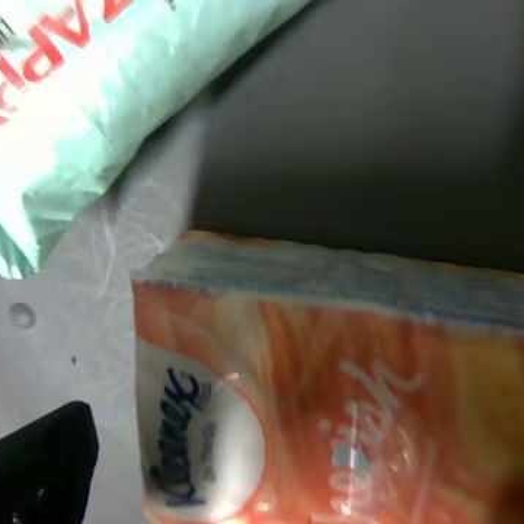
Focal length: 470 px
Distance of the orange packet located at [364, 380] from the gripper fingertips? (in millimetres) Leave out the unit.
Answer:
29
